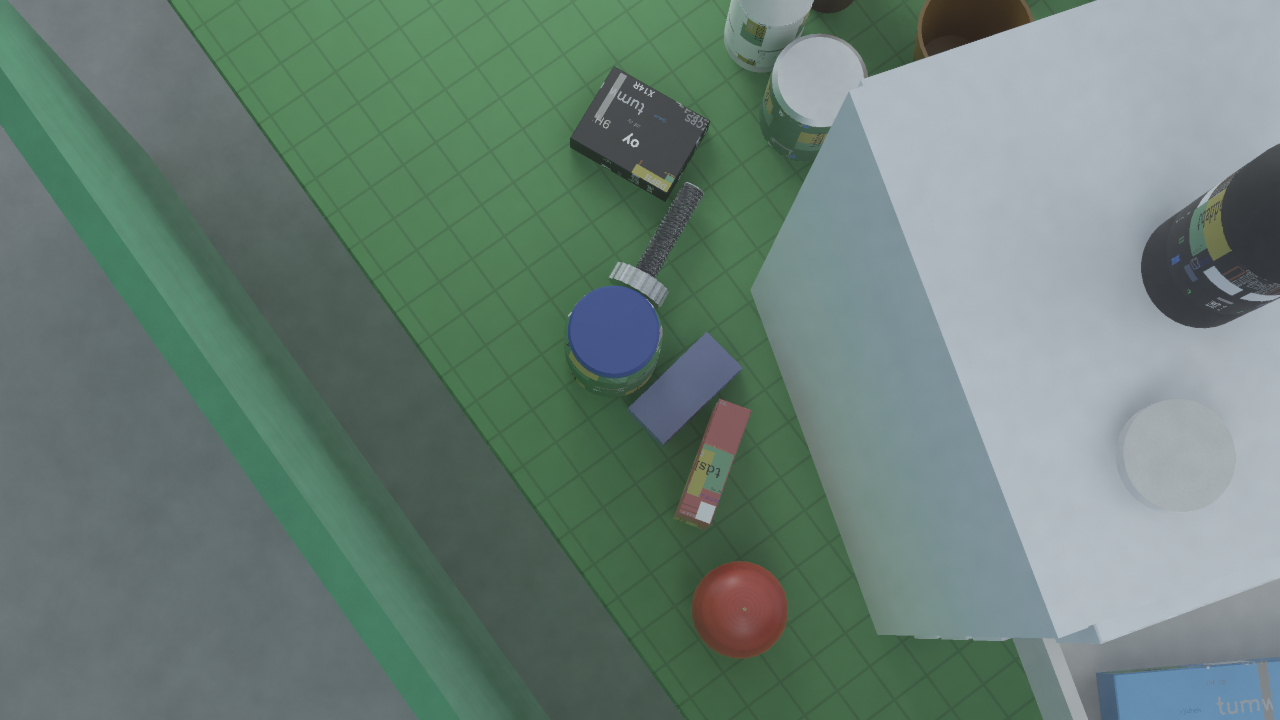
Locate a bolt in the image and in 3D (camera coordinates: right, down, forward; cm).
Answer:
(658, 249), at (1.5, -8.8, 142.7)

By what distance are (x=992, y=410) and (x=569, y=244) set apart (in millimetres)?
619

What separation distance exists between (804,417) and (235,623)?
0.906m

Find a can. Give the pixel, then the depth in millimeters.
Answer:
(808, 93), 1367 millimeters

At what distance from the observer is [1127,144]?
3.009 feet

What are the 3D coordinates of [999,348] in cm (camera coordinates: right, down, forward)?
(18.0, -0.6, 89.9)

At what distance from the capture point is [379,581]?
117.1cm

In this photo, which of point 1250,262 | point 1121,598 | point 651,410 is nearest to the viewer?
point 1250,262

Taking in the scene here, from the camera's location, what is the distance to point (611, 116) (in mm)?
1442

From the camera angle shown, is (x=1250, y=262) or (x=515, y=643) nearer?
(x=1250, y=262)

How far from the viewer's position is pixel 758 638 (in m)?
1.353

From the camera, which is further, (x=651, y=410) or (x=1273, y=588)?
(x=651, y=410)

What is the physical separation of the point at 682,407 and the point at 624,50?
0.996 feet

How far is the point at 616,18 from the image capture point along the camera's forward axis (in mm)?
1485

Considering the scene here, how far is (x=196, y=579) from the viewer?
6.729ft

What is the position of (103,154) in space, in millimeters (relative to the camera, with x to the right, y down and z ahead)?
(-427, -164, 1430)

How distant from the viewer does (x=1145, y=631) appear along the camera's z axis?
1.089 metres

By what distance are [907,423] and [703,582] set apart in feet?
1.207

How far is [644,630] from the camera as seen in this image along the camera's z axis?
4.632ft
